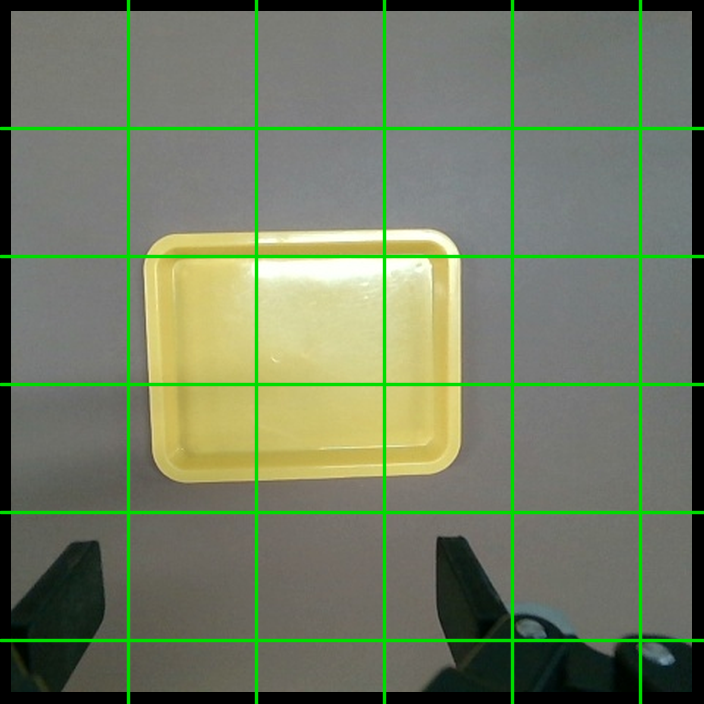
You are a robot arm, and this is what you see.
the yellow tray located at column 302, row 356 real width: 13.1 inches
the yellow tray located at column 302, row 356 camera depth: 24.7 inches
